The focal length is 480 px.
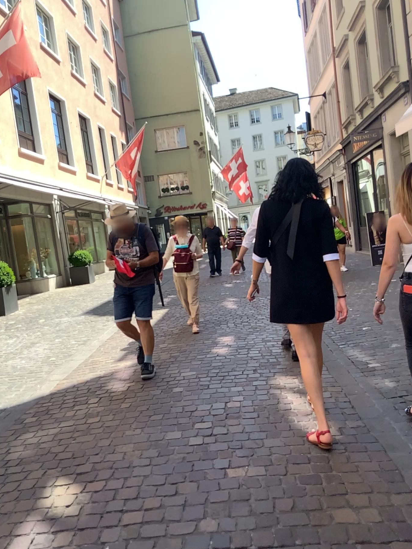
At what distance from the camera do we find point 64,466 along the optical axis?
2.86 metres

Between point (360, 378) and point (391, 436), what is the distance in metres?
1.04

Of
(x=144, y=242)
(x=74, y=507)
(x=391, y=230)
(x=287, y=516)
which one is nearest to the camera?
(x=287, y=516)

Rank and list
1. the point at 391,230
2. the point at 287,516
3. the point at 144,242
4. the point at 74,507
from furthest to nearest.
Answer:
the point at 144,242, the point at 391,230, the point at 74,507, the point at 287,516

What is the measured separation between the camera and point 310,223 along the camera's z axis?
2851 mm

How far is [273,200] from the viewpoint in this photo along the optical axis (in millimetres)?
3002

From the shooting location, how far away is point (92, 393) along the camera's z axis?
418 centimetres

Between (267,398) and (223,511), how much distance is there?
1.44 metres

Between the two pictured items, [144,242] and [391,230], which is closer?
[391,230]

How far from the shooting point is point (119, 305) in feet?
14.7

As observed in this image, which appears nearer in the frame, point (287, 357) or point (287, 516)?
point (287, 516)

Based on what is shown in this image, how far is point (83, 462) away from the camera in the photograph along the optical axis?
2.89m

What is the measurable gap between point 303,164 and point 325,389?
174 centimetres

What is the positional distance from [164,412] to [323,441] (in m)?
1.27

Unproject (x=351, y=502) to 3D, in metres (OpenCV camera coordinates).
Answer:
(0.66, 1.04, 2.20)

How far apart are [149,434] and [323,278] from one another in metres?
1.51

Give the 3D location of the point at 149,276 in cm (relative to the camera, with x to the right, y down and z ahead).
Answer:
(-54, 1, 457)

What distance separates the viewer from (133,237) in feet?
14.5

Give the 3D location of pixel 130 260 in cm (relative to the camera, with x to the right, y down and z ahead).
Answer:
(-67, -13, 434)

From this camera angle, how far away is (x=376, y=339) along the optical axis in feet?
16.1

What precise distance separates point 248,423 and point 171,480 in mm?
794

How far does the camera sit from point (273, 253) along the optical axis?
2.93 m
